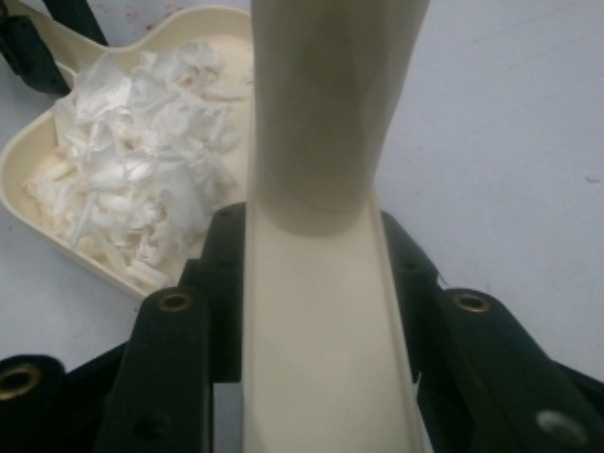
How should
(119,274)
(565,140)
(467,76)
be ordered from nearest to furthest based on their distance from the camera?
1. (119,274)
2. (565,140)
3. (467,76)

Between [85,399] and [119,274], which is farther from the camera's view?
[119,274]

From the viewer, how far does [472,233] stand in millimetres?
197

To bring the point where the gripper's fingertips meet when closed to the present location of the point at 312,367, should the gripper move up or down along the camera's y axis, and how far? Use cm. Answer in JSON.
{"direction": "down", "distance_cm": 1.7}

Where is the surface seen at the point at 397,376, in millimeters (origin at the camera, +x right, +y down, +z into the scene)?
(16, 25, 70)

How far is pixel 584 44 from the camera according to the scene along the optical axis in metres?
0.287

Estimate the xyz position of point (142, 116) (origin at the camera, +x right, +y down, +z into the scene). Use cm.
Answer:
(-7.1, -4.9, 17.7)

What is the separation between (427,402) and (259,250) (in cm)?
4.2

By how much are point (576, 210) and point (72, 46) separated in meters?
0.266

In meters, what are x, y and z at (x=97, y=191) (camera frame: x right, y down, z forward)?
(-0.086, -0.015, 0.164)

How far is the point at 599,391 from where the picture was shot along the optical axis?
6.5 centimetres

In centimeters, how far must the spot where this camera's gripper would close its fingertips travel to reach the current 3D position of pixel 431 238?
10.0

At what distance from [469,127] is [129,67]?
183 mm

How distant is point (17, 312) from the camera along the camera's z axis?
0.505ft

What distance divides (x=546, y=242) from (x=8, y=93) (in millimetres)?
289

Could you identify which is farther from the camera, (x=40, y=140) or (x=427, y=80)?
(x=427, y=80)

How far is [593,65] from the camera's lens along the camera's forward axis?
276 millimetres

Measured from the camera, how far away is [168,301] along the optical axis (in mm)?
72

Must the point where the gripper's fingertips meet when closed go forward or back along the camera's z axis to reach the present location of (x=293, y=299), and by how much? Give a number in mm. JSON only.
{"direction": "back", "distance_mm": 35}

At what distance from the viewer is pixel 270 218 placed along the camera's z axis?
0.293 feet

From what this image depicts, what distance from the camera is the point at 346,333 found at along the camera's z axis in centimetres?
7.4

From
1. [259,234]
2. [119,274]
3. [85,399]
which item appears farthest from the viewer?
[119,274]

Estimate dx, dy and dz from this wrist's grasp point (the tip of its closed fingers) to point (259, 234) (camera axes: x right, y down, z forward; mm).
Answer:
(-8, -5, -26)

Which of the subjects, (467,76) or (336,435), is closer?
(336,435)

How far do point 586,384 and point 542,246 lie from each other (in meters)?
0.146

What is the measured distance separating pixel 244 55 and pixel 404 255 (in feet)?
0.616

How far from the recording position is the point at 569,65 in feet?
0.898
